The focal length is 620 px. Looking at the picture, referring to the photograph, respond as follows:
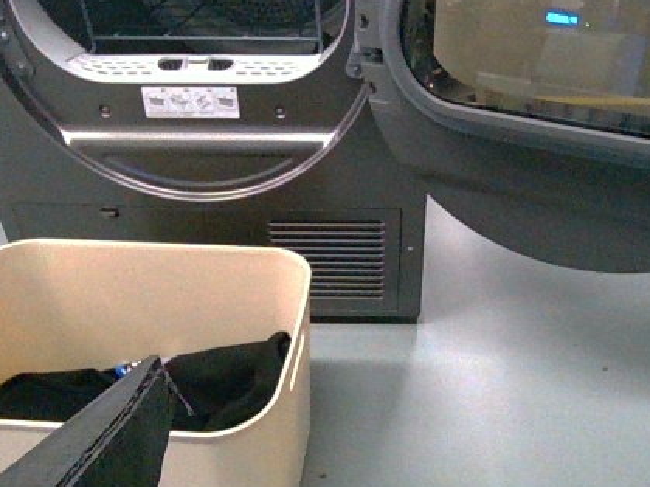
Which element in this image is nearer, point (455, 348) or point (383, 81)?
point (383, 81)

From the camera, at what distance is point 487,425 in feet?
2.510

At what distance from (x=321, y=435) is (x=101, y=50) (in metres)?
0.555

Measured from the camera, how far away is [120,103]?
0.746 m

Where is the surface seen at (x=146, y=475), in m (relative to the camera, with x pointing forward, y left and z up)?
(0.095, 0.027, -0.035)

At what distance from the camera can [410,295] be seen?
33.92 inches

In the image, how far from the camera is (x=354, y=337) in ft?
3.111

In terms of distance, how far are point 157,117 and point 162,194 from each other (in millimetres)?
102

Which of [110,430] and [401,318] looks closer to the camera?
[110,430]

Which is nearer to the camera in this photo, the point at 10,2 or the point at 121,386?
the point at 121,386

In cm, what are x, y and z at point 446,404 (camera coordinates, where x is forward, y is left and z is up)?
(80.8, -15.9, -21.1)

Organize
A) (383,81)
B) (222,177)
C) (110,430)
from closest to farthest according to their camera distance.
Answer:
(110,430) → (383,81) → (222,177)

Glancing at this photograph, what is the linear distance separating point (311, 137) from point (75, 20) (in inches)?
12.97

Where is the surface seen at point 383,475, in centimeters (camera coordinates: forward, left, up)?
(70.5, -6.8, -26.4)

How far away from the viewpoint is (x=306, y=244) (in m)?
0.828

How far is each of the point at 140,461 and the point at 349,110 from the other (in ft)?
2.161

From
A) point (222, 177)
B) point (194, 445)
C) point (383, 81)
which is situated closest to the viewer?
point (194, 445)

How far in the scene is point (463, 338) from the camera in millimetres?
931

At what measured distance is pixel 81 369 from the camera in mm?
777

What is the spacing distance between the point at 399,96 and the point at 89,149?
395 millimetres

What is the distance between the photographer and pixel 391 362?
89.1 cm

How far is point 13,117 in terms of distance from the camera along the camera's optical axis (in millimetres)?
757
